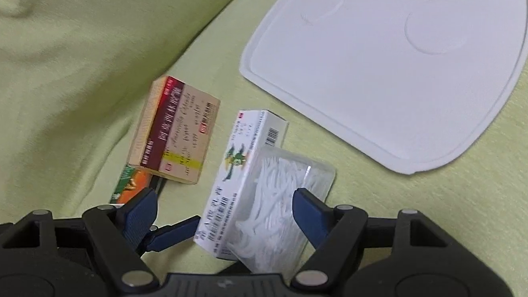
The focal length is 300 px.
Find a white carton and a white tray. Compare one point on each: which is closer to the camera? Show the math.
White carton: at (256, 129), depth ≈ 22.4 cm
White tray: at (398, 42), depth ≈ 18.6 cm
Compare the depths: 18.6 < 22.4
Answer: white tray
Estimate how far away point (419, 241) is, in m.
0.07
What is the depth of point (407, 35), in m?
0.18
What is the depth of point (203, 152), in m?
0.31
